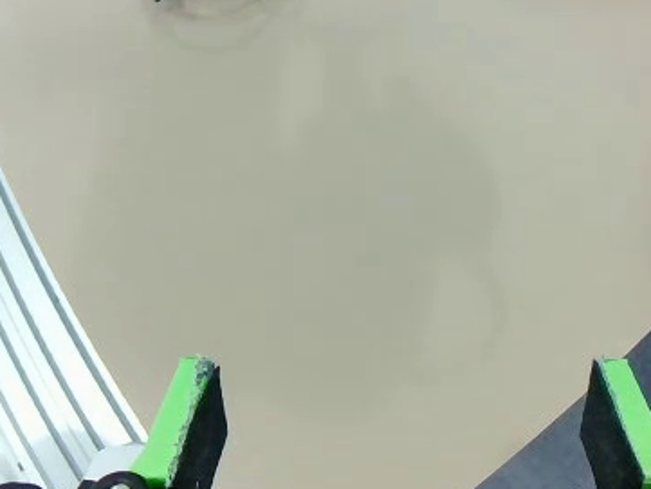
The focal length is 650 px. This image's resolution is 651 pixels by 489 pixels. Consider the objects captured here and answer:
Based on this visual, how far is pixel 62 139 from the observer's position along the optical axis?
41.5 cm

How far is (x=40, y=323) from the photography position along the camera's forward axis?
524 mm

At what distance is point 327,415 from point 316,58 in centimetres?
23.0

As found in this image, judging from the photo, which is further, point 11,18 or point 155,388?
point 11,18

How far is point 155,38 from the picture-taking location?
0.437 meters

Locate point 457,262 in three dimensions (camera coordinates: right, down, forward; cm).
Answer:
(7.6, 1.1, 37.1)

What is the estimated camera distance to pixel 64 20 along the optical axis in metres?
0.449

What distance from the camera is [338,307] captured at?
0.367 m

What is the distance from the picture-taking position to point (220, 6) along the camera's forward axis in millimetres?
442

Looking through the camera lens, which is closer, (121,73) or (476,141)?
(476,141)

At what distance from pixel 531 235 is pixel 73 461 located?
0.396 meters

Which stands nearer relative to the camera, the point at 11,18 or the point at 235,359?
the point at 235,359

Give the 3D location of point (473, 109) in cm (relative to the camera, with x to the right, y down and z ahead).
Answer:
(9.4, -8.7, 40.2)

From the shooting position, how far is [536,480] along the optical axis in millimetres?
1165

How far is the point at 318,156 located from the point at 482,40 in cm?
14.1

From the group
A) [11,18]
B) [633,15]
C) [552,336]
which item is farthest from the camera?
[11,18]

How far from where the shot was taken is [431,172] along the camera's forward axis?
1.279ft

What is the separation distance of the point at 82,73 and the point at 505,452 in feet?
1.223

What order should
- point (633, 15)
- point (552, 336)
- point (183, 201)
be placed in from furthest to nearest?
point (633, 15)
point (183, 201)
point (552, 336)

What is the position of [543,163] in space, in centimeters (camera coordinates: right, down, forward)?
(13.6, -5.0, 38.8)

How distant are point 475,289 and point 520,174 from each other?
0.080 meters

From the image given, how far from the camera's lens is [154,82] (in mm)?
424

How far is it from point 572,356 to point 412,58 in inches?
8.56
